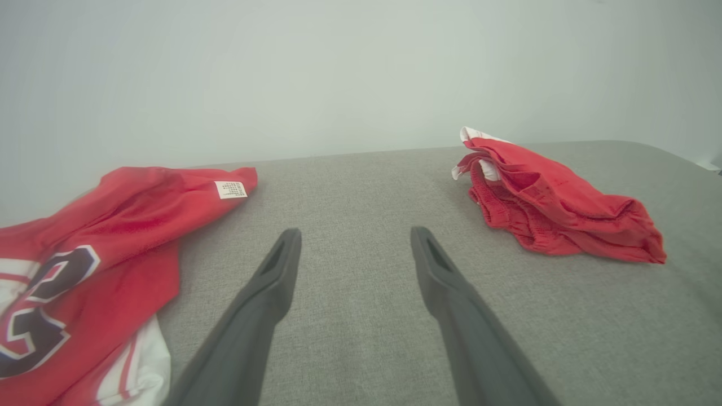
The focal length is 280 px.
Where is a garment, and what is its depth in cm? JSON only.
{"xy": [565, 219], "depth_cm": 23.9}
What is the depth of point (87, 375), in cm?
16.0
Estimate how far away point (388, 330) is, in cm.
20.6
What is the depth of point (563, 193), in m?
0.243
